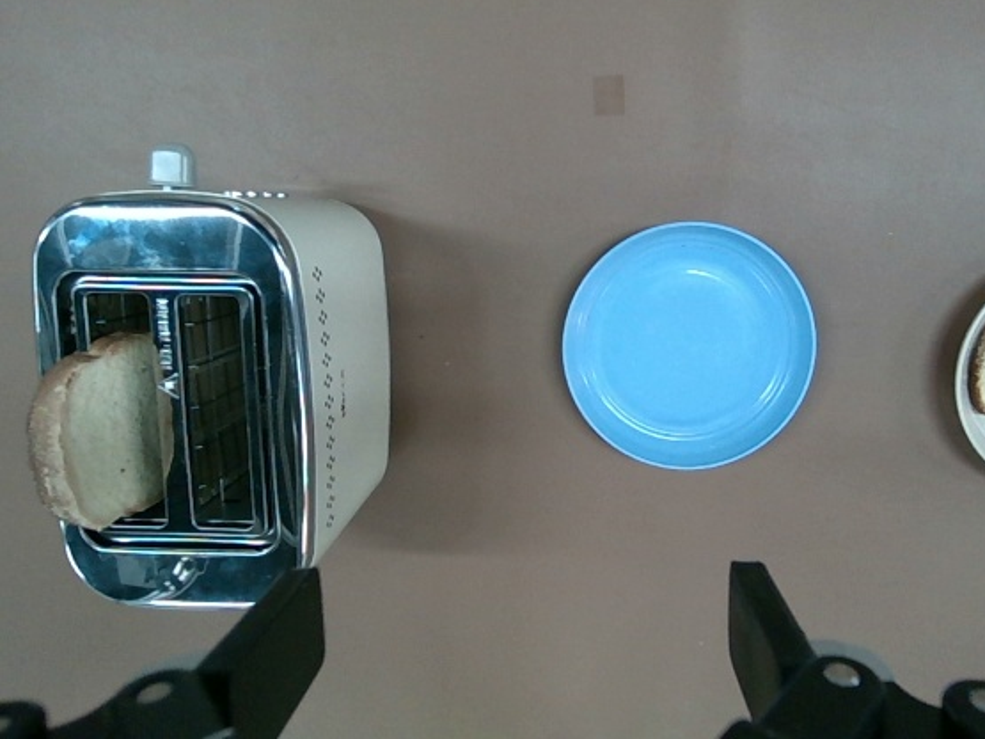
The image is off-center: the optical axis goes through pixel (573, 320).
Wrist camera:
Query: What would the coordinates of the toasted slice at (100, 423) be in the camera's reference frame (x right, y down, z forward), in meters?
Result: (-0.256, 0.056, 0.368)
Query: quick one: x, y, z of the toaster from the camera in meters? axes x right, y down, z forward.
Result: (-0.175, -0.018, 0.375)
